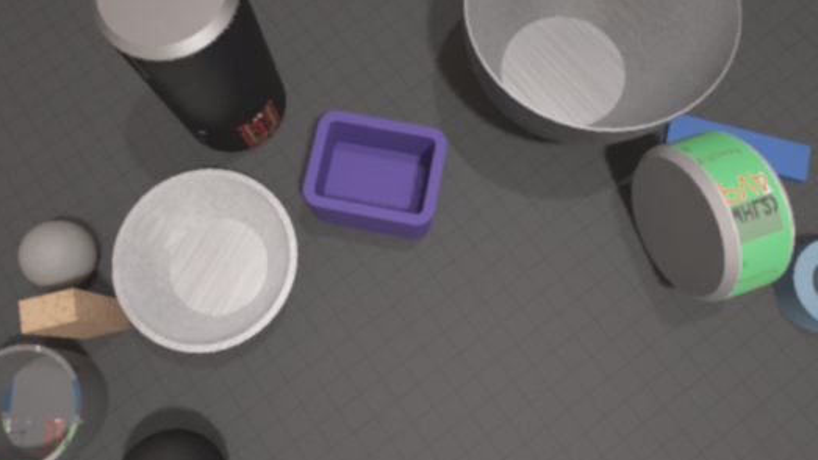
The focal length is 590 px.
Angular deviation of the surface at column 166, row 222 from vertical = 41°
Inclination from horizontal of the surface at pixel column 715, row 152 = 36°
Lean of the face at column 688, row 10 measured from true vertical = 20°
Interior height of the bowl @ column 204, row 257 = 27 mm
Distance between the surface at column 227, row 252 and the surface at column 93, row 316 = 79 mm
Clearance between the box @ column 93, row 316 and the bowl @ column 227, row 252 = 9 mm
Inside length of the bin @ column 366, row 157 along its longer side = 61 mm
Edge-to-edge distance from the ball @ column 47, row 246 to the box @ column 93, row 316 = 12 mm
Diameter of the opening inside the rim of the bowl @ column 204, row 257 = 94 mm
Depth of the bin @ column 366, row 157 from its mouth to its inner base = 32 mm
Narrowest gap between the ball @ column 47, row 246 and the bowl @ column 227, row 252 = 20 mm
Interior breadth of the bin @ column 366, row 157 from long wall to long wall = 45 mm
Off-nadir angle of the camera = 13°
